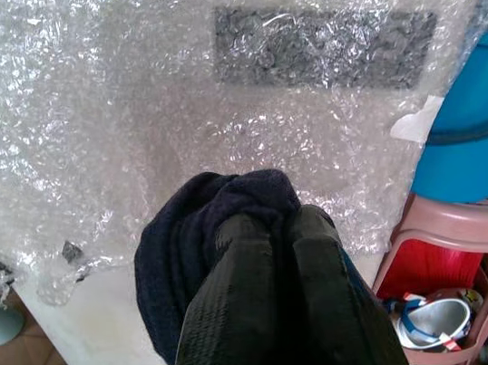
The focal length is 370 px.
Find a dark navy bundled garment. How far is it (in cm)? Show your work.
Pixel: (180, 259)
Edges: (142, 319), (258, 170)
Apparent size = sqrt((258 - 142)^2 + (319 - 170)^2) = 189 px
True size: about 5.7 cm
Depth = focal length * true size / apparent size = 370 * 5.7 / 189 = 11.2 cm
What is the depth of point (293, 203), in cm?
10.0
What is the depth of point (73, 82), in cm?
25.9
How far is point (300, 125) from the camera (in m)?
0.266
